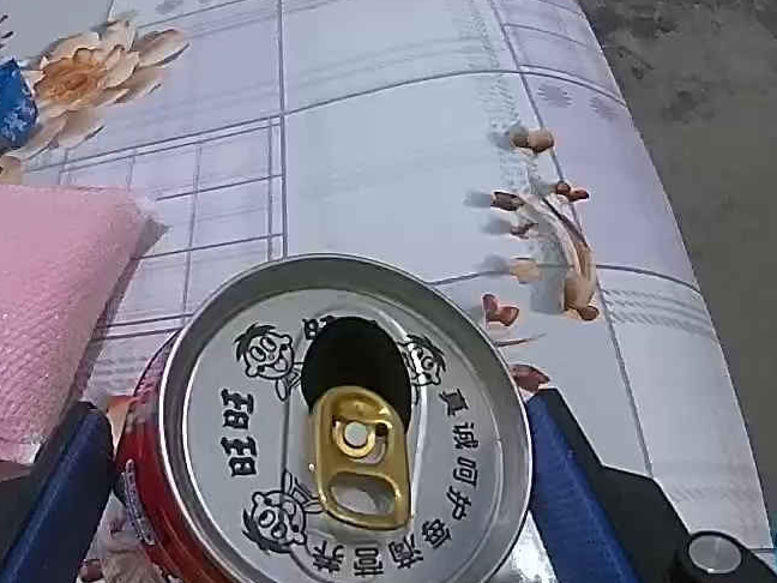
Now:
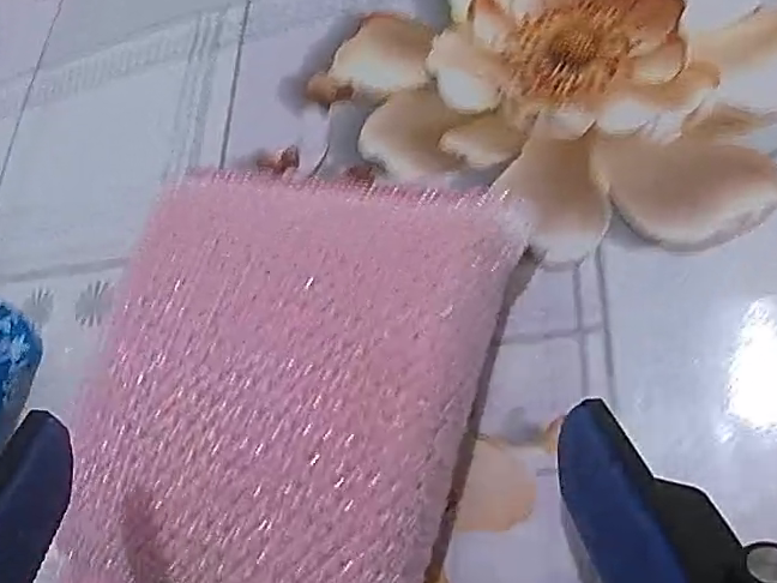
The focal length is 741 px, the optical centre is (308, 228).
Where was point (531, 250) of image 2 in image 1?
out of view
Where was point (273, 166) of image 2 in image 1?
hidden
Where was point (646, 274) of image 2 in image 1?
out of view
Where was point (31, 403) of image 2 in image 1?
out of view
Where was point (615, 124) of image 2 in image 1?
hidden
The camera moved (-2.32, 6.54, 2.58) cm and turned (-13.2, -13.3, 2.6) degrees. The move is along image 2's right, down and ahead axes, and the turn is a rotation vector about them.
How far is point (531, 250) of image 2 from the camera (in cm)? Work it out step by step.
Same point in image 1: out of view, so can't triangulate
Depth by eye: about 15.9 cm
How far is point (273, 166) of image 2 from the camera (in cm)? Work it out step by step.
Same point in image 1: hidden, so can't triangulate
Depth by eye: about 20.4 cm
